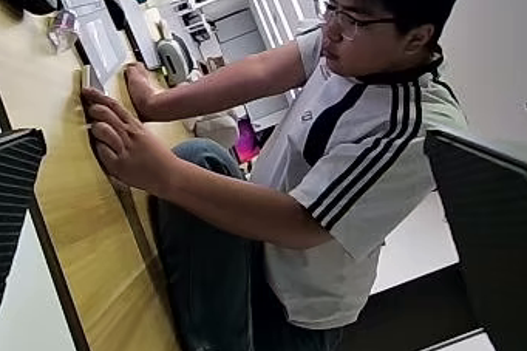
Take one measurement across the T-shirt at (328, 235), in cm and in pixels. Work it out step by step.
Actual size ~ 46.0 cm
Edges: (298, 325), (382, 76)
Apparent size = sqrt((382 - 298)**2 + (325 - 76)**2) = 263 px
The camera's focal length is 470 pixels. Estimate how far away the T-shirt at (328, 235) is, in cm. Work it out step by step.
Distance from the camera = focal length * actual size / apparent size = 470 * 46.0 / 263 = 82.2 cm
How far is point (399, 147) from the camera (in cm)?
71.9
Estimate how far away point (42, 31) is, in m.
0.61
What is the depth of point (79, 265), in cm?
47.2
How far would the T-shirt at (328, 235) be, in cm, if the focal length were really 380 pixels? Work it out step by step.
Distance from the camera = focal length * actual size / apparent size = 380 * 46.0 / 263 = 66.5 cm
